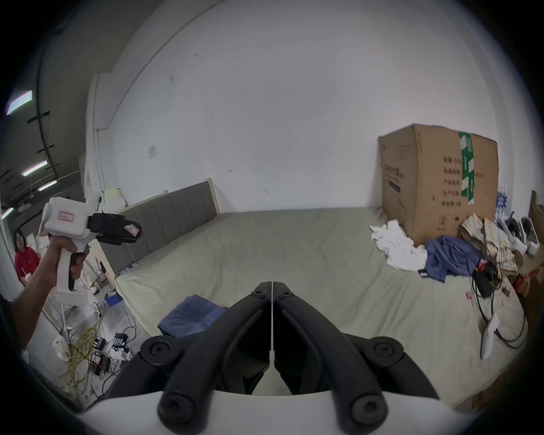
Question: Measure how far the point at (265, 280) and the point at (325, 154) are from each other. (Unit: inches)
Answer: around 37.1 inches

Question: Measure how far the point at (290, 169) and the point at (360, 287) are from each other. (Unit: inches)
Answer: around 39.0 inches

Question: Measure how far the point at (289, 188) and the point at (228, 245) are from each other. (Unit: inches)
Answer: around 26.6 inches

